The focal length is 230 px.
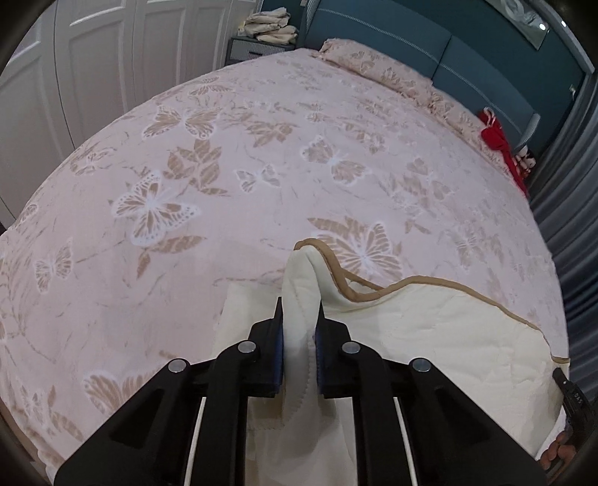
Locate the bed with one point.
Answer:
(261, 157)

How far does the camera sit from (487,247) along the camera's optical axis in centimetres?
41.5

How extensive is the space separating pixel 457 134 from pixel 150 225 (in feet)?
4.557

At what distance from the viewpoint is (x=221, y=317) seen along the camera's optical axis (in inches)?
7.93

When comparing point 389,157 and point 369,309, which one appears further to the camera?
point 389,157

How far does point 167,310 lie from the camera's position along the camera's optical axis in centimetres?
18.7

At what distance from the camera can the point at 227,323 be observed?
0.652 ft

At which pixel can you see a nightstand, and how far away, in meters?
[255,51], 1.149 meters

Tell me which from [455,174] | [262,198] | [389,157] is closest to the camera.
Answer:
[262,198]

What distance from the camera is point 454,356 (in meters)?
0.214

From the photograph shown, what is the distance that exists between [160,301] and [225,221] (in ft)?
0.385

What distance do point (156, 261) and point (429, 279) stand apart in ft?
1.144

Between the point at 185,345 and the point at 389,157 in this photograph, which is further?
the point at 389,157

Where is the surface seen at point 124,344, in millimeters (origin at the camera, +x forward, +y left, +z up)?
(152, 161, -93)

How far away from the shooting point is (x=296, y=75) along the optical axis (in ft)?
2.136

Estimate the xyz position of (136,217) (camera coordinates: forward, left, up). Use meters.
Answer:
(0.223, 0.192, 0.031)

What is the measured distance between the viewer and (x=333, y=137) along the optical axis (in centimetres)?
44.4

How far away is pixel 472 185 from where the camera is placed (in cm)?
58.9

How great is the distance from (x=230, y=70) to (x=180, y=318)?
0.722 meters
